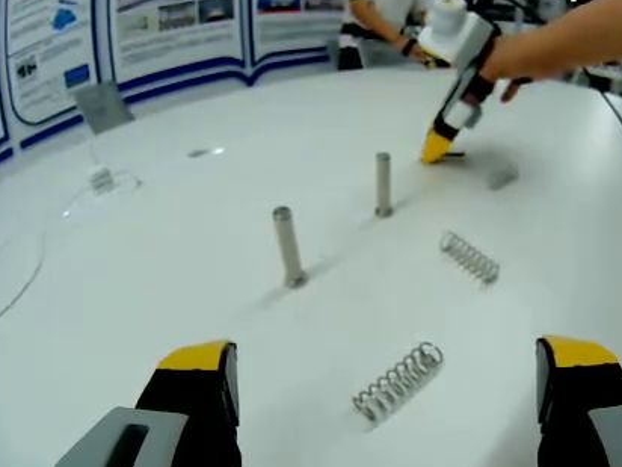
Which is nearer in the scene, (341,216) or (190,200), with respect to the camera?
(341,216)

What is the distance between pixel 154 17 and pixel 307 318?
2.196 meters

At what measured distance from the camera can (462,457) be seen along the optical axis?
4.36 inches

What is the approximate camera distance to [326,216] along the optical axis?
297 mm

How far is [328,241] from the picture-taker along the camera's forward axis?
0.267 metres

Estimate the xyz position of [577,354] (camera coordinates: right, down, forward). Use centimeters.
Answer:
(8.2, 4.4, 7.2)

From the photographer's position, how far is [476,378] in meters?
0.144

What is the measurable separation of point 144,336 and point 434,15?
380mm

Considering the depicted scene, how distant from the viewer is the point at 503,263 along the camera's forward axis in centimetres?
21.0

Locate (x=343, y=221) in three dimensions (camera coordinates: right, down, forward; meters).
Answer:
(0.029, -0.011, 0.288)

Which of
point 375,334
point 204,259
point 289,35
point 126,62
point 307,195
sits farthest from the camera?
point 289,35

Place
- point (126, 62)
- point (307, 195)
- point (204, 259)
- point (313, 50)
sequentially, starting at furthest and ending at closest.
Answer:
point (313, 50), point (126, 62), point (307, 195), point (204, 259)

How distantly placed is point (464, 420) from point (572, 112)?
2.768ft

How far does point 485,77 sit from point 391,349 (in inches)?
10.89

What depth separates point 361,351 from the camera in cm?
17.5

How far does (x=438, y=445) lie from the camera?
120 millimetres

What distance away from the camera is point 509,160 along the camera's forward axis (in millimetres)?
359

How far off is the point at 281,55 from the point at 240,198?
2294 mm

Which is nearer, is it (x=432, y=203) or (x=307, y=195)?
(x=432, y=203)

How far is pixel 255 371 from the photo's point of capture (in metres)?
0.172

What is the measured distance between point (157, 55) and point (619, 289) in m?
2.314

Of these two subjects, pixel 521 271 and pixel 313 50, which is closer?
pixel 521 271

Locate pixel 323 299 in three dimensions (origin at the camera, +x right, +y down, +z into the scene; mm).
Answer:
(8, 45, 213)
